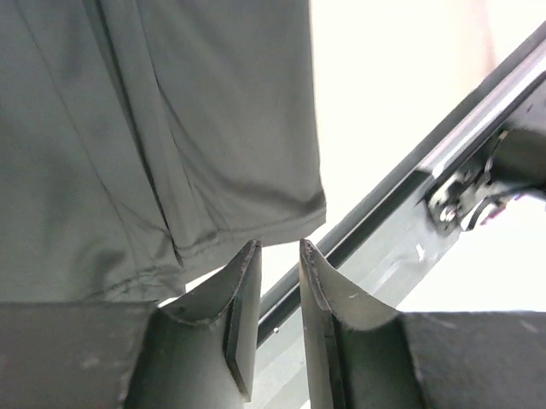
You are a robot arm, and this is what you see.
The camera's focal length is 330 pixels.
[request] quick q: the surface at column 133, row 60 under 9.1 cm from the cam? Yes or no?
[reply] no
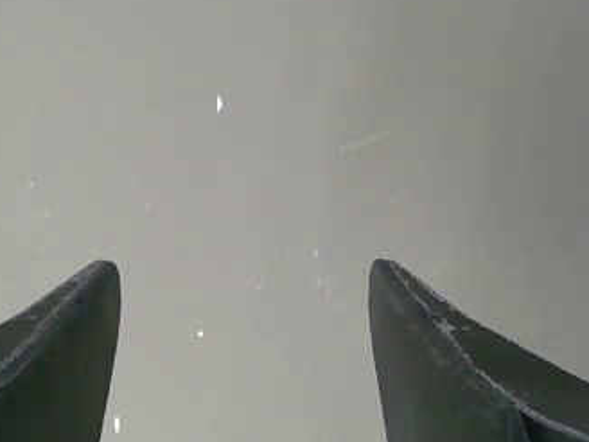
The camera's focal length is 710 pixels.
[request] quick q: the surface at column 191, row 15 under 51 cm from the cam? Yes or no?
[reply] yes
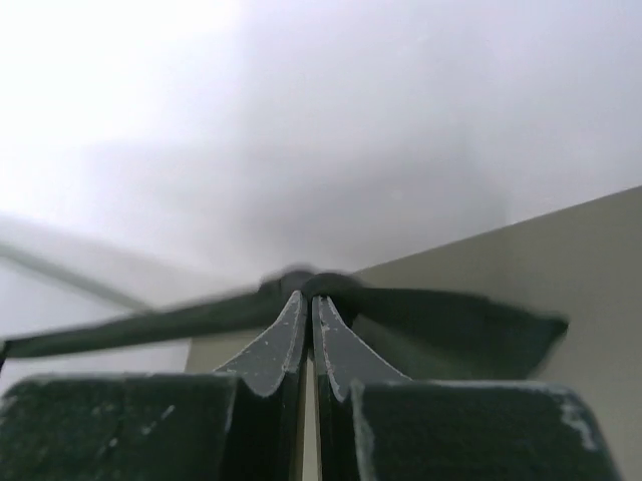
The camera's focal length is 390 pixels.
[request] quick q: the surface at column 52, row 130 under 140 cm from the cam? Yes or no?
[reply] yes
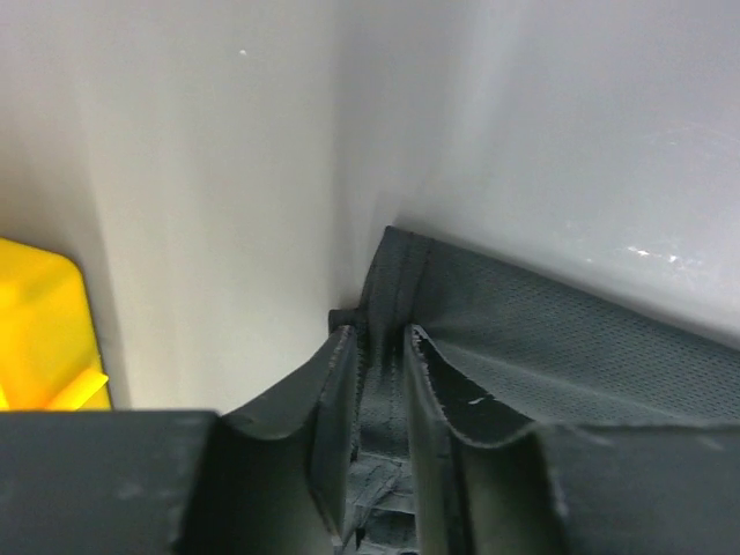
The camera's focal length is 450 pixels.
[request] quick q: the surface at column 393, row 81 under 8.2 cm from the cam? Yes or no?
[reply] no
